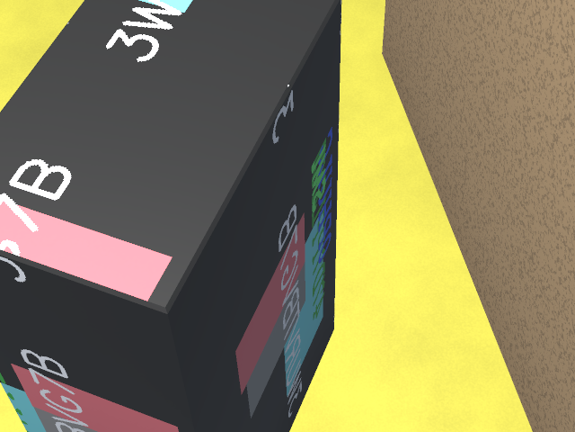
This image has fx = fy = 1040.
Checking: how far is point (509, 57) from point (547, 358) in inches?
About 3.7 in
please estimate depth for point (62, 368)
Measure in inches.
About 9.6 in
Answer this for the image: point (437, 227) closer to the camera than point (547, 358)? Write 1 for yes and 0 for no.
0
Please estimate how far point (437, 227) lies from point (430, 283). Measure in inches.
About 1.0 in
From the camera's point of view, which is nearer: point (75, 386) or point (509, 57)?
Point (75, 386)
Which one's further back, point (535, 303) or point (430, 283)?
Point (430, 283)
